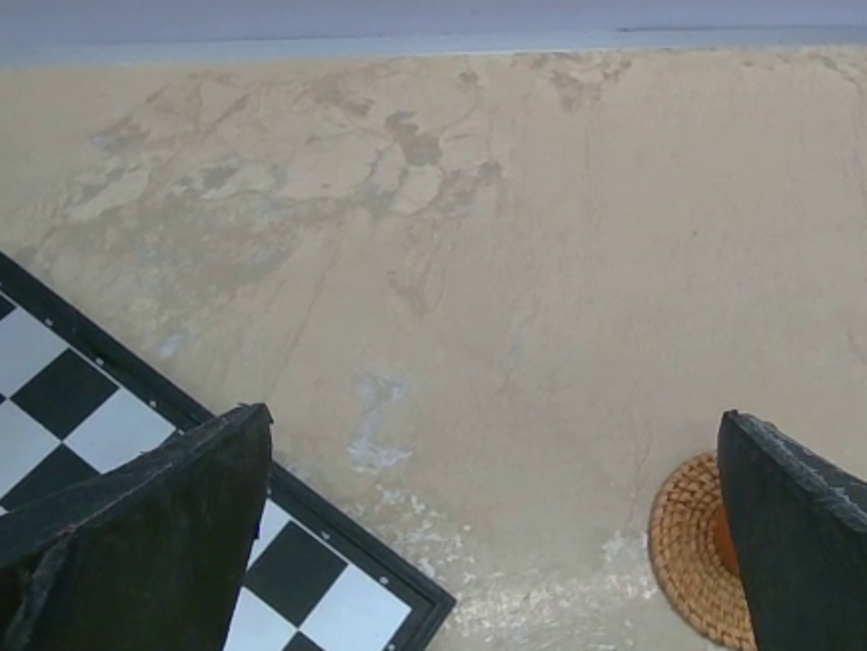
1. For the next grasp on the woven coaster at pixel column 698, row 586, shift left or shift right? Format: JSON
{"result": "right"}
2. How much reach is still needed along the approach axis to get level with the woven coaster at pixel column 698, row 586, in cm? Format: JSON
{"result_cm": 7.7}
3. Side offset from my fingertips to the chessboard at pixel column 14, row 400, in cm? Format: JSON Count right as positive.
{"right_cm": -24.0}
4. Going 6 cm along the direction the fingers point: short of the chessboard still? Format: JSON
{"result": true}
